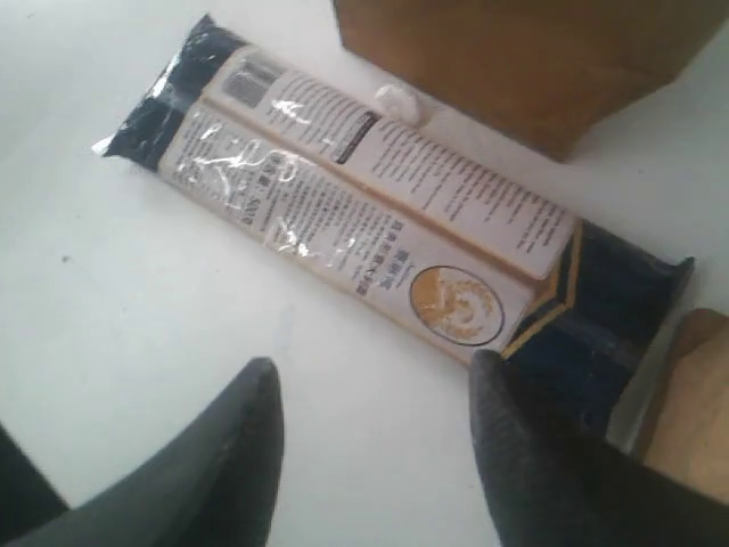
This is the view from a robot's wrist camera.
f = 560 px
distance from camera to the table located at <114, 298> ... 302 millimeters
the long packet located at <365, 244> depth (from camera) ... 275 millimeters
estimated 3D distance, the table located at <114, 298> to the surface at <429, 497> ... 190 millimeters
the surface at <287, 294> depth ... 293 millimeters
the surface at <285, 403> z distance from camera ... 278 millimeters
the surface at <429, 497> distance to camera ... 261 millimeters
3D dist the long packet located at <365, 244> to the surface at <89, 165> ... 172 millimeters
